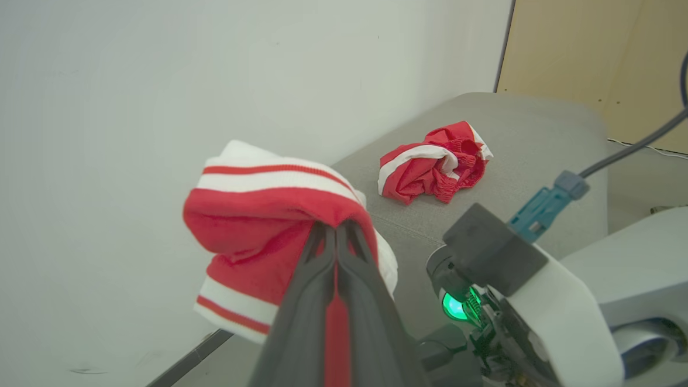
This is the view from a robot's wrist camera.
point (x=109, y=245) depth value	40.6 cm
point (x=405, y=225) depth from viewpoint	48.7 cm
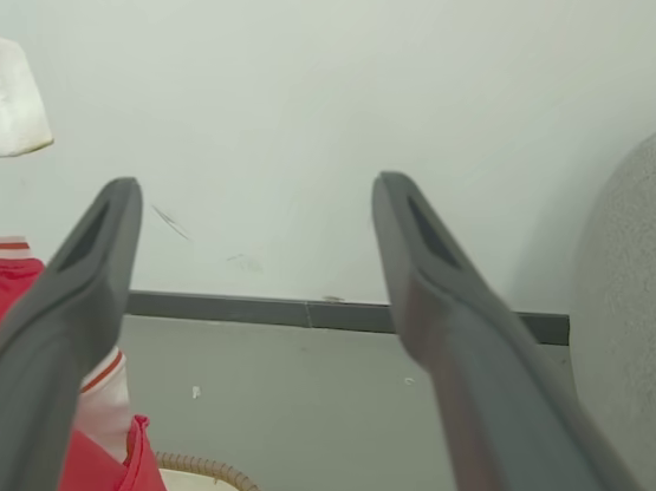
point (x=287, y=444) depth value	65.3 cm
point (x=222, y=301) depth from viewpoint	77.2 cm
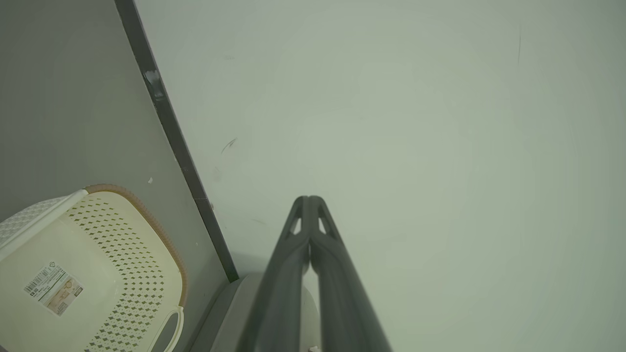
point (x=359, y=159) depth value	60.3 cm
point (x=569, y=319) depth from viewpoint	72.8 cm
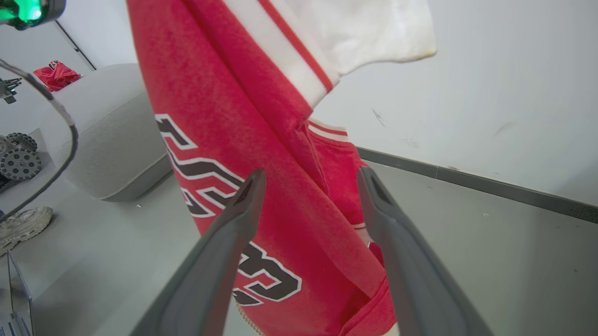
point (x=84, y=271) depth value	68.5 cm
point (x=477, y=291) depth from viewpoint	42.3 cm
